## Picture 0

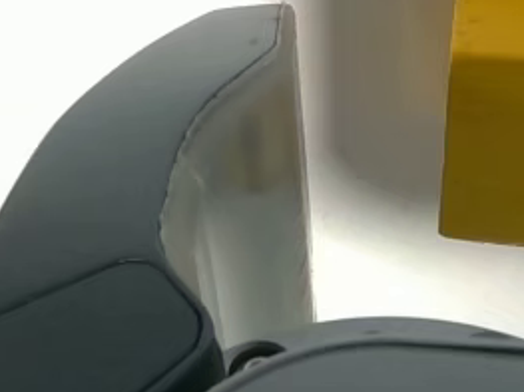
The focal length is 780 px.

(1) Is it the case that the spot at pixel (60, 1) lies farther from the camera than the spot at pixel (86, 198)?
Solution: yes
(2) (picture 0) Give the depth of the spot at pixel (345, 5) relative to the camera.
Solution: about 163 millimetres
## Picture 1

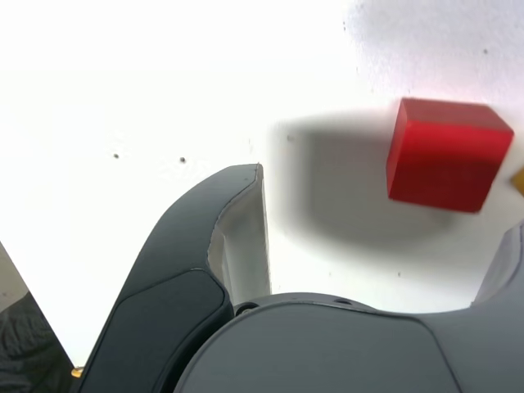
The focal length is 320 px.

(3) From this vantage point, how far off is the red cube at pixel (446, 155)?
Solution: about 132 millimetres
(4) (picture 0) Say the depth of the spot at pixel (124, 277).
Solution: about 76 millimetres
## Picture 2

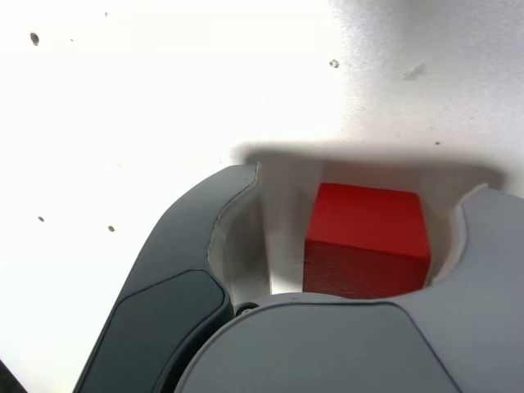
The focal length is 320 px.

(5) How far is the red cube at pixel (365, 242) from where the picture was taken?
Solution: about 106 millimetres
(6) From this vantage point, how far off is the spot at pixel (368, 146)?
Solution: about 126 millimetres
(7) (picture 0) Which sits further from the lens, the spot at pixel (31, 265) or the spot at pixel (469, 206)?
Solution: the spot at pixel (469, 206)
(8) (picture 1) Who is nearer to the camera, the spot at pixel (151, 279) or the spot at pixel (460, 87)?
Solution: the spot at pixel (151, 279)
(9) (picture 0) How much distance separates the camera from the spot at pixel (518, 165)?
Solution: about 123 millimetres
